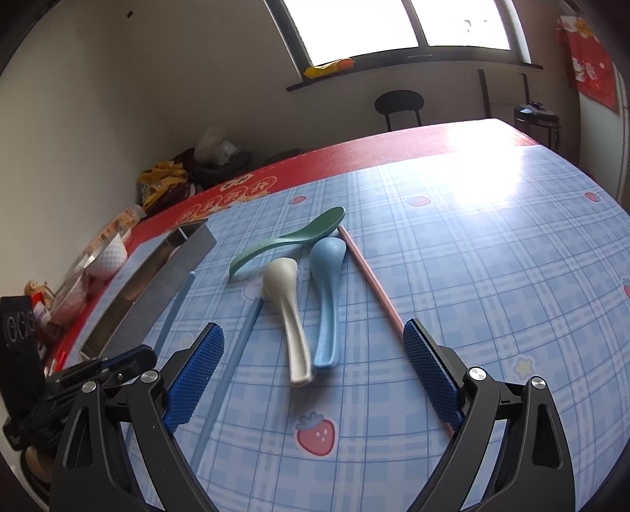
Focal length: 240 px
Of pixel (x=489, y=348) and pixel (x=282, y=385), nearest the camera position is pixel (x=489, y=348).
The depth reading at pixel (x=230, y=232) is 36 cm.
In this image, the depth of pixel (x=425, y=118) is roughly 100 cm.
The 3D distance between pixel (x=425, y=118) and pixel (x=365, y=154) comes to 93 cm.
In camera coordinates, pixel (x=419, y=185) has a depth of 28 cm.
